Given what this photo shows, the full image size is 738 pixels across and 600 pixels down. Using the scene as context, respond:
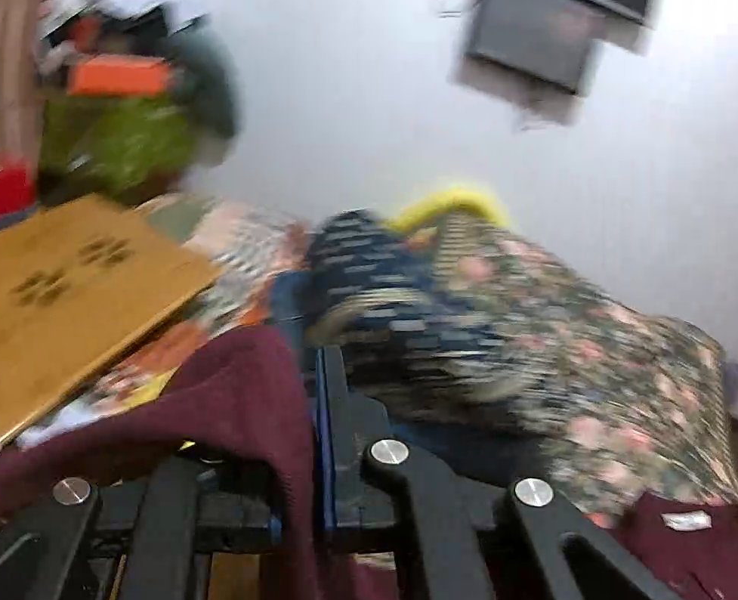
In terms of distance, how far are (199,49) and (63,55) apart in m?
0.414

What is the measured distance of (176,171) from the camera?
4.588ft

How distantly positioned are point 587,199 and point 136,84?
54.10 inches

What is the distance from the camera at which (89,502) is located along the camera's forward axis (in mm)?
65

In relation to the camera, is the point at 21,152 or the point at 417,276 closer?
the point at 417,276

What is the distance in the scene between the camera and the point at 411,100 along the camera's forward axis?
1313 millimetres

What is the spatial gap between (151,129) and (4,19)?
597 millimetres

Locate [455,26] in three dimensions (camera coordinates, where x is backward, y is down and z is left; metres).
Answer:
(-1.177, -0.782, -0.277)

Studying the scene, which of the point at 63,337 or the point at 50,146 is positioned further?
the point at 50,146

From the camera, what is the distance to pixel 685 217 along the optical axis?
4.183 feet

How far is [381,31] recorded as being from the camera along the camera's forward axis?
1.225 metres

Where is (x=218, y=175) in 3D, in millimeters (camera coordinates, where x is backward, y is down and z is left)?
(-1552, -440, 532)

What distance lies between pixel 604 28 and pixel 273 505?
1.482 m

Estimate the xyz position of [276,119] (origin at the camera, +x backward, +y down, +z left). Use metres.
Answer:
(-1.416, -0.590, 0.296)

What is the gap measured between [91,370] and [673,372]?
892 millimetres

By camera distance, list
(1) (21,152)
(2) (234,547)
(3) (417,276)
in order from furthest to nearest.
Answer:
(1) (21,152)
(3) (417,276)
(2) (234,547)

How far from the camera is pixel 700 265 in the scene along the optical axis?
52.44 inches

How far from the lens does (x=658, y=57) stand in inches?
42.13

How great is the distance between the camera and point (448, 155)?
137.0cm

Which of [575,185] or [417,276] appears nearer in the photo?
[417,276]

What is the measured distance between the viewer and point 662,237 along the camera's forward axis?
132.8 centimetres

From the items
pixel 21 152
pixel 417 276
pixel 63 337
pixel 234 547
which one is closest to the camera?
pixel 234 547

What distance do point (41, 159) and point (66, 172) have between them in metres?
0.120
